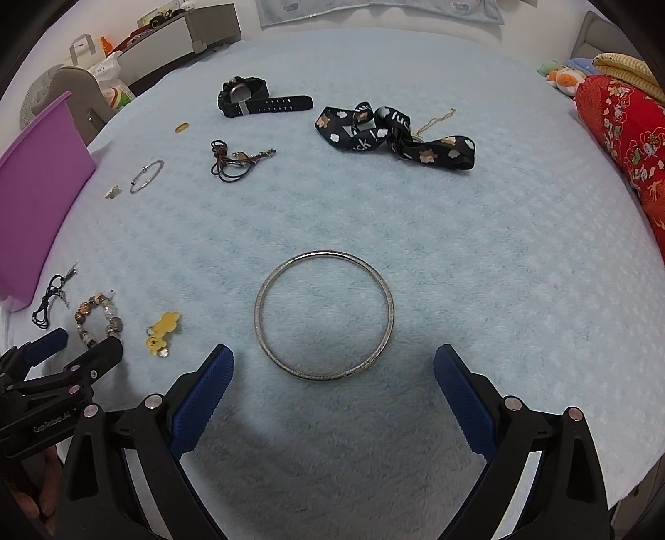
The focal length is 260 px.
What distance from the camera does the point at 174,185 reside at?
0.638ft

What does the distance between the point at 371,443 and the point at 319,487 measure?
0.033 m

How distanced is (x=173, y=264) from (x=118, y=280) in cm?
6.4

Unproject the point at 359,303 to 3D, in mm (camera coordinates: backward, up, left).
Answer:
(-130, -10, -13)

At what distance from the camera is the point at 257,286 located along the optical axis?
0.453 feet

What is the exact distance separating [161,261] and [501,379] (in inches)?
8.87

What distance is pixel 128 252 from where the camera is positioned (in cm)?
16.2

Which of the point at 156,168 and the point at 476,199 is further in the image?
the point at 156,168

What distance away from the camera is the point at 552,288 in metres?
0.122

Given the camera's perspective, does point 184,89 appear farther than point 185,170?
Yes

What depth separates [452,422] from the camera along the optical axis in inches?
3.84

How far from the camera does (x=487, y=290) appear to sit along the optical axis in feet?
0.416

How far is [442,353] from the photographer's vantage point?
103mm

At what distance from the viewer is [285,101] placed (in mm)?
228

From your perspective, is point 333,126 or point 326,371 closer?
point 326,371

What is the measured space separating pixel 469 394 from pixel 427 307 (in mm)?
57

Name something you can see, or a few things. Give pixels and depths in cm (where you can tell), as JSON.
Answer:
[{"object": "black patterned ribbon", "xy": [394, 137], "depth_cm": 16.7}, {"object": "grey cabinet", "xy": [186, 29]}, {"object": "red patterned quilt", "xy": [623, 133]}, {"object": "large silver bangle", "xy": [325, 314]}]

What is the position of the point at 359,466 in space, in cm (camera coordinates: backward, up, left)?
(-9.2, -8.2, -1.1)
